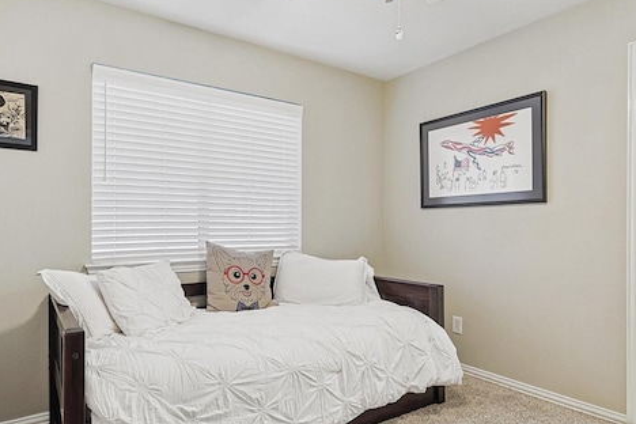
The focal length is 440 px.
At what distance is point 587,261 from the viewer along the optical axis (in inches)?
102

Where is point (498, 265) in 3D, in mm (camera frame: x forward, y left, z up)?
(3058, -1225, -373)

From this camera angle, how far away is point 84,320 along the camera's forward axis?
1937mm

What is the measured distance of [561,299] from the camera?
271 centimetres

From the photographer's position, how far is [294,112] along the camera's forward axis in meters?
3.41

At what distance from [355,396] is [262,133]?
195 cm

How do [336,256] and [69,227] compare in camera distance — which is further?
[336,256]

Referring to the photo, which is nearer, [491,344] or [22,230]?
[22,230]

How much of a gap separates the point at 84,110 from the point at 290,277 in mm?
1617

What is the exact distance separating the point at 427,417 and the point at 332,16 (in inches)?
95.2

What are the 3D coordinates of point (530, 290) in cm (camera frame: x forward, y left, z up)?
(287, -136, -51)

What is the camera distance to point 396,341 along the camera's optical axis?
91.7 inches

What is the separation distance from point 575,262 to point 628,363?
1.94ft

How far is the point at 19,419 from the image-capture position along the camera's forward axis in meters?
2.23

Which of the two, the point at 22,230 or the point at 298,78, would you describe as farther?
the point at 298,78

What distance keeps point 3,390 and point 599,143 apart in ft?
11.5

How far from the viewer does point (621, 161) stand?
97.5 inches

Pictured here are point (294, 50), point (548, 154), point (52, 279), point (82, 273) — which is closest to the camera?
point (52, 279)

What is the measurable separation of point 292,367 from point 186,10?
215 centimetres

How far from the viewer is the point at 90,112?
8.32ft

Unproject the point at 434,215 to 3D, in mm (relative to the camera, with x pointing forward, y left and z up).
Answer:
(3505, -904, -34)

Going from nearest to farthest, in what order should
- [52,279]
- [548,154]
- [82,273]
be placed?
[52,279] < [82,273] < [548,154]

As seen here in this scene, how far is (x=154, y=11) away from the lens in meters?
2.70
